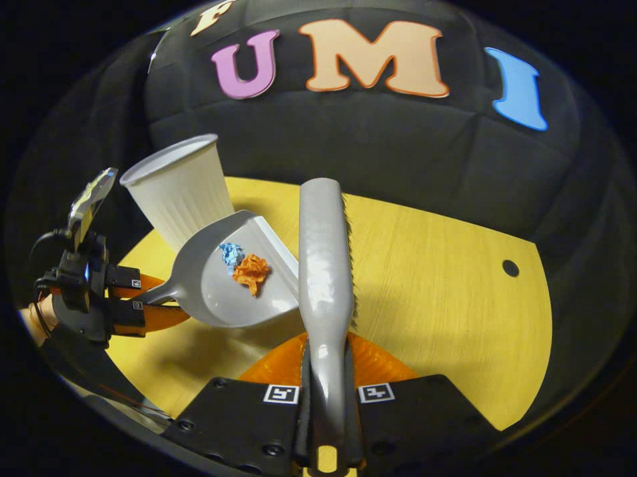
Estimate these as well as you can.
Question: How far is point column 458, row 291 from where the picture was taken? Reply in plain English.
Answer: The camera sees point column 458, row 291 at a depth of 27.0 centimetres.

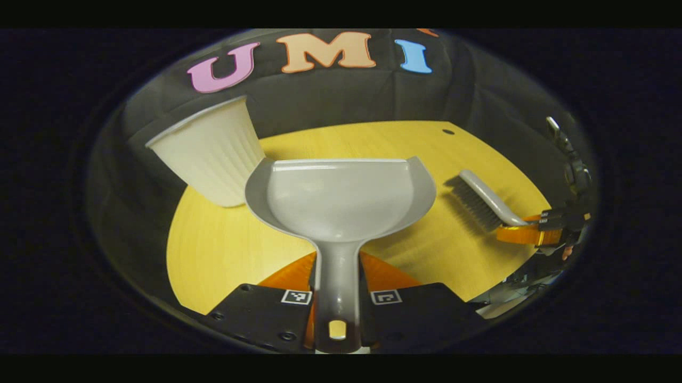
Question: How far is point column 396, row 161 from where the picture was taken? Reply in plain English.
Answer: The camera sees point column 396, row 161 at a depth of 19.4 centimetres.

